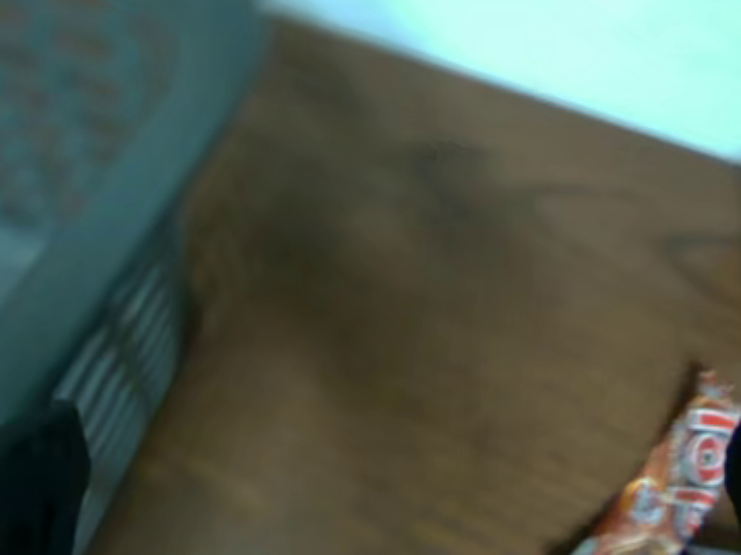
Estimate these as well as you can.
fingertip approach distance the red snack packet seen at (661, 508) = 8 inches.
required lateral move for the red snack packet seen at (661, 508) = Right.
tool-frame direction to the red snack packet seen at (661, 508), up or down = Down.
